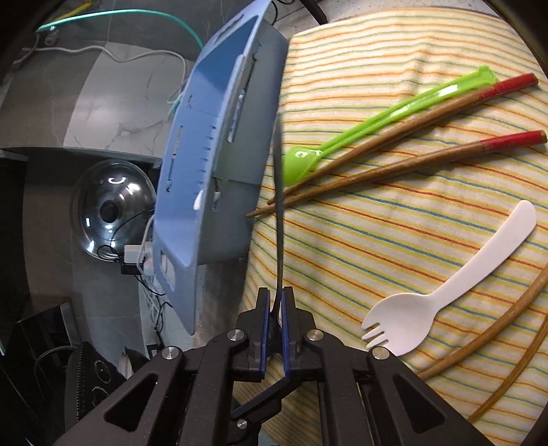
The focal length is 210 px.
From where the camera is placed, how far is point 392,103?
3.48 inches

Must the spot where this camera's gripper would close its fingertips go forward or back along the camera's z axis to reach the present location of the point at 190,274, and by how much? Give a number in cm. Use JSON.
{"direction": "forward", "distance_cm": 2.5}

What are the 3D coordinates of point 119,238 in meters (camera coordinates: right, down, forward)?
(-0.467, -0.002, 0.509)

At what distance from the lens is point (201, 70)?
230 mm

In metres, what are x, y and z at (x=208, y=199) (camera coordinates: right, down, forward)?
(-0.047, -0.028, 0.143)

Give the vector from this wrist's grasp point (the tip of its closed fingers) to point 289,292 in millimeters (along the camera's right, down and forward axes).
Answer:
(7, -7, -15)

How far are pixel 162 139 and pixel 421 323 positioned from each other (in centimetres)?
56.3

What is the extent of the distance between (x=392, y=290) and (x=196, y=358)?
0.312ft

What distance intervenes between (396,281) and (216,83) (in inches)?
13.62

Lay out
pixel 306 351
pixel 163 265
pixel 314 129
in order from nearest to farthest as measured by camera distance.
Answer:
1. pixel 306 351
2. pixel 314 129
3. pixel 163 265

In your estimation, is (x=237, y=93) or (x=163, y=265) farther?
(x=163, y=265)

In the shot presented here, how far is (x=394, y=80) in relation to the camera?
8.4 centimetres

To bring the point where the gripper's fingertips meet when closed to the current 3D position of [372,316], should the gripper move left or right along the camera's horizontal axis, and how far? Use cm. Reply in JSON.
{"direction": "right", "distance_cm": 5.0}

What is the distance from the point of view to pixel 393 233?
0.094 meters

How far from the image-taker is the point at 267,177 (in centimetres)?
16.7

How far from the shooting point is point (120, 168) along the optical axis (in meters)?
0.483

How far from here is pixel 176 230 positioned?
262 mm

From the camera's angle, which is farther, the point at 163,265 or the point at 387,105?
the point at 163,265

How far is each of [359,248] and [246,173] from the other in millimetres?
107

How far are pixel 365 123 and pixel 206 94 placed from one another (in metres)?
0.271

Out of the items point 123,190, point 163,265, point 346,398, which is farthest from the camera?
point 123,190

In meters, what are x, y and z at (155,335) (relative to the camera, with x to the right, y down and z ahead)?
(-0.441, 0.354, 0.630)

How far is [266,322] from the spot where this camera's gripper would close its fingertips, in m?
0.037

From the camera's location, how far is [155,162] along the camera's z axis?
1.545 feet

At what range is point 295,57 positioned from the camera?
0.138 meters

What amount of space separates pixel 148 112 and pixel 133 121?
4.4 centimetres
